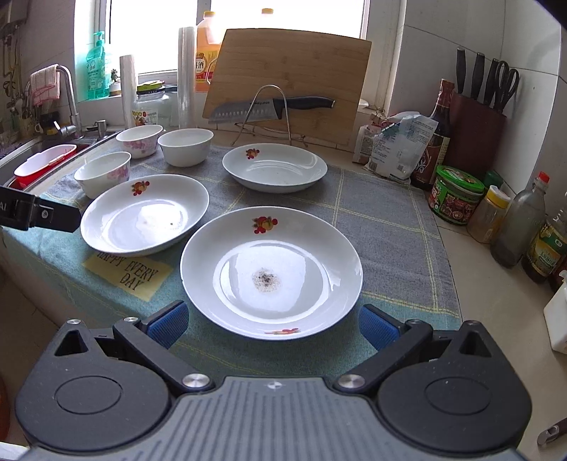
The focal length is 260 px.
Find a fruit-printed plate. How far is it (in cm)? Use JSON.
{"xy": [266, 272], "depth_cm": 28.0}
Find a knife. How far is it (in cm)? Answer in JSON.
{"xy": [266, 109], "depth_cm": 51.7}
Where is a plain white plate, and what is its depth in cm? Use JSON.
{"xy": [140, 216], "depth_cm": 34.1}
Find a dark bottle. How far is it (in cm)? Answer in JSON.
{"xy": [424, 173], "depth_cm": 47.0}
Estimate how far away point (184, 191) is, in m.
0.370
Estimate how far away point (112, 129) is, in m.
0.685
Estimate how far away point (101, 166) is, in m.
0.398
